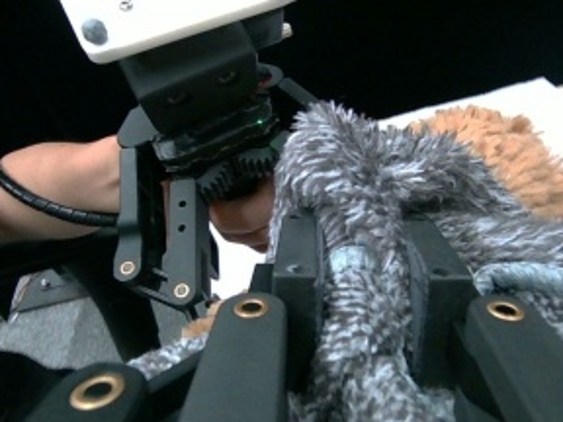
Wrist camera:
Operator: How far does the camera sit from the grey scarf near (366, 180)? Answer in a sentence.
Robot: The distance between the lens and the grey scarf near (366, 180) is 9.3 centimeters.
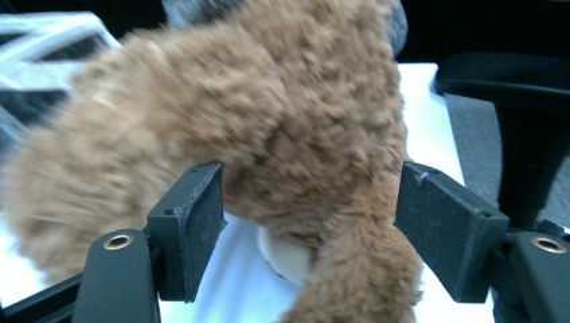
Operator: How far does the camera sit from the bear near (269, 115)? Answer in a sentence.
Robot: The distance between the lens and the bear near (269, 115) is 13.5 centimeters.
